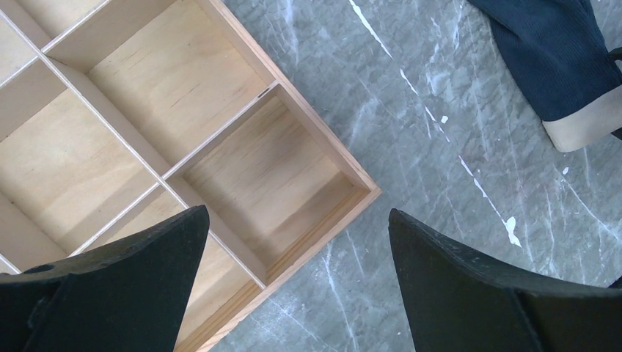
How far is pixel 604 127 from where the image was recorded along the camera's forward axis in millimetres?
287

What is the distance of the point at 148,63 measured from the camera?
0.836 ft

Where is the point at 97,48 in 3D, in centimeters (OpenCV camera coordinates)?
(-16.0, -9.7, 23.6)

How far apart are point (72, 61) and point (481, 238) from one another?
0.379 m

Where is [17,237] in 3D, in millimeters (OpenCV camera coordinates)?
(-212, 43, 227)

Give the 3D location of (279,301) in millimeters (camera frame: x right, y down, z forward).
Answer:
(-28, 111, 286)

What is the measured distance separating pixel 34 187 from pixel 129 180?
0.072m

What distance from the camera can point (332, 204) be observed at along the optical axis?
11.10 inches

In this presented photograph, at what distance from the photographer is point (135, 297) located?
0.292 ft

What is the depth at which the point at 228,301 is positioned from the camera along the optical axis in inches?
10.74

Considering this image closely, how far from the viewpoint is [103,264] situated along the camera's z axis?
0.079 metres

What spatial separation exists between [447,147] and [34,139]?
35.0 centimetres

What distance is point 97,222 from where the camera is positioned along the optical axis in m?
0.257

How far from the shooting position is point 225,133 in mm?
240

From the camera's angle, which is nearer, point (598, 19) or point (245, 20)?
point (245, 20)

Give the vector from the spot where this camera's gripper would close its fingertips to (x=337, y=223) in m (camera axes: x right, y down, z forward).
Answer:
(0.027, 0.016, 0.088)

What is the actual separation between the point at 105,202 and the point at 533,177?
0.395m

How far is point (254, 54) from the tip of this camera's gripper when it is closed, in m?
0.135

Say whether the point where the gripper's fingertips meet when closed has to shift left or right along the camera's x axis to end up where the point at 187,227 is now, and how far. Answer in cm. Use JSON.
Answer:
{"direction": "left", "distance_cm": 4.3}

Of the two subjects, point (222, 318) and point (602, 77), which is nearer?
point (222, 318)

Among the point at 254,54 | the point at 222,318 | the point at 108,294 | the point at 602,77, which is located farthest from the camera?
the point at 602,77

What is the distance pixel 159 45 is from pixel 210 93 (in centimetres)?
5.5

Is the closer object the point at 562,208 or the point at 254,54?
the point at 254,54

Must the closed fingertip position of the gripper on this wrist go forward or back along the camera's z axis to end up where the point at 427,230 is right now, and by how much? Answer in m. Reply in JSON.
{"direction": "back", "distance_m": 0.037}

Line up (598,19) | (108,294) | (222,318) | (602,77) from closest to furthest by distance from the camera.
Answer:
(108,294) < (222,318) < (602,77) < (598,19)

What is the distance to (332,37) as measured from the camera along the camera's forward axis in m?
0.278

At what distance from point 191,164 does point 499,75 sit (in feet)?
0.963
